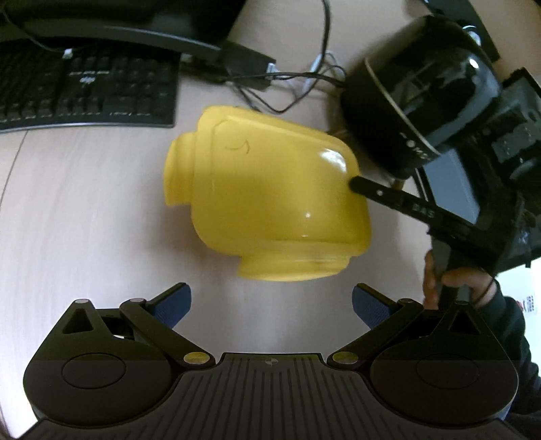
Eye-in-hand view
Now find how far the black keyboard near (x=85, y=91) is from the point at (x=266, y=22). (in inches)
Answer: about 11.6 inches
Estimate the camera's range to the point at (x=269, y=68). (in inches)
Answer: about 13.3 inches
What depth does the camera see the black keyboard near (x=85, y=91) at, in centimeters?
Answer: about 19.3 centimeters
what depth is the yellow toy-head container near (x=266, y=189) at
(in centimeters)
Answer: about 22.3 centimeters
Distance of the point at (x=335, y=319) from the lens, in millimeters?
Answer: about 299 millimeters
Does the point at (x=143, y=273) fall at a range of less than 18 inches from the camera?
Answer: yes
